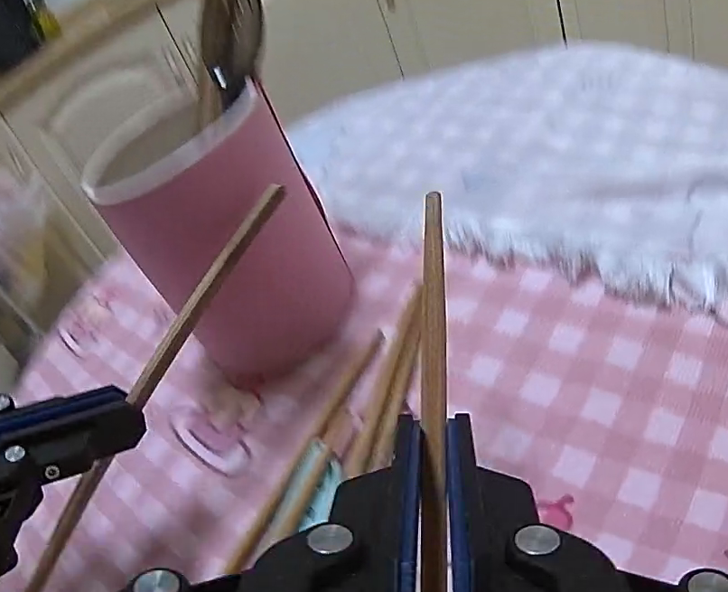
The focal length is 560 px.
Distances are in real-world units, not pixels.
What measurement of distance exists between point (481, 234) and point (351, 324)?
0.239ft

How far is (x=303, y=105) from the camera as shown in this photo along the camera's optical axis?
1.21m

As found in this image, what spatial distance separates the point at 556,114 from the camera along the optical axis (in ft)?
0.99

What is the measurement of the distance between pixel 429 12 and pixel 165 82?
0.60 meters

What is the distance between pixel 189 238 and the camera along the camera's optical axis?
0.20 m

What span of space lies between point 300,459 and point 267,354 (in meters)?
0.05

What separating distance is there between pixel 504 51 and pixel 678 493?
129.3 cm

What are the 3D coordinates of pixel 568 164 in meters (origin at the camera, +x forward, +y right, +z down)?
(0.268, 0.104, -0.068)

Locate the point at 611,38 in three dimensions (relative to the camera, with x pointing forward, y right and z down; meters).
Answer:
(1.034, 0.521, -0.564)

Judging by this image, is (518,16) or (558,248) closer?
(558,248)

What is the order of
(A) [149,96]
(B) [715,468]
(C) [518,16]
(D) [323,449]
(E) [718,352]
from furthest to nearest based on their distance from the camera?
(C) [518,16], (A) [149,96], (D) [323,449], (E) [718,352], (B) [715,468]

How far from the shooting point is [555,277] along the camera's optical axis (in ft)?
0.74

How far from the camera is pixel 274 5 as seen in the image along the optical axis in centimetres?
104.1

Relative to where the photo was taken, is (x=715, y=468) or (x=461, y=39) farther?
(x=461, y=39)

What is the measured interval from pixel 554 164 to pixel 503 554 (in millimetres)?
238

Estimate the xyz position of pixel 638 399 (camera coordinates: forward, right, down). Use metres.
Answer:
(0.176, 0.095, 0.037)

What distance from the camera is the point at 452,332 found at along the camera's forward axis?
229mm

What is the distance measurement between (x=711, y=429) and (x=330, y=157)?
10.91 inches

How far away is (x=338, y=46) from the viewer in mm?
1136

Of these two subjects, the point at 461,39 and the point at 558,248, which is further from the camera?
the point at 461,39

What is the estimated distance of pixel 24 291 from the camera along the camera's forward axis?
1.14 metres

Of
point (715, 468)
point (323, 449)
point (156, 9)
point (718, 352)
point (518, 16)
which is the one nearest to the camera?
point (715, 468)

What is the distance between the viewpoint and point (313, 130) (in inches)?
15.39
